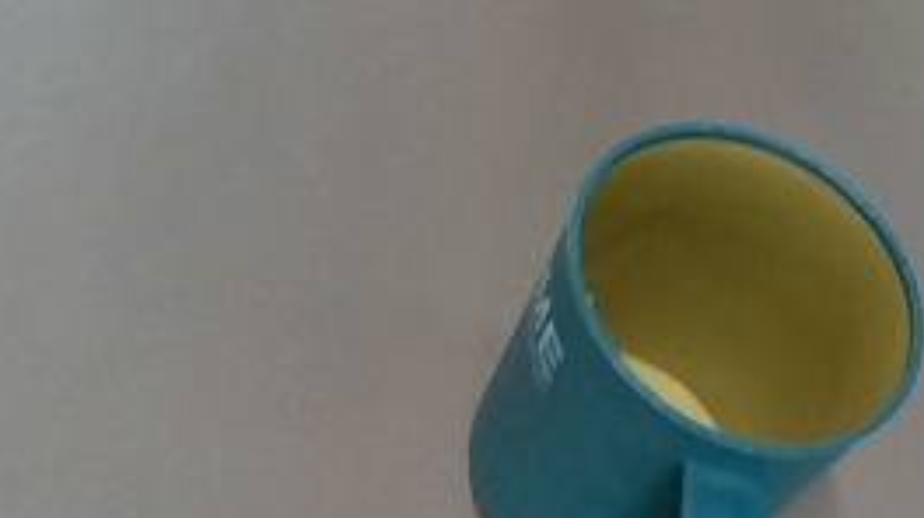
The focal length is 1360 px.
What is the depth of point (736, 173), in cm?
30.4
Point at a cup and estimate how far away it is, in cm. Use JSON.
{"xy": [719, 330], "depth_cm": 34.1}
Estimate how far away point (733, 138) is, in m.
0.30
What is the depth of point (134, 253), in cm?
34.3
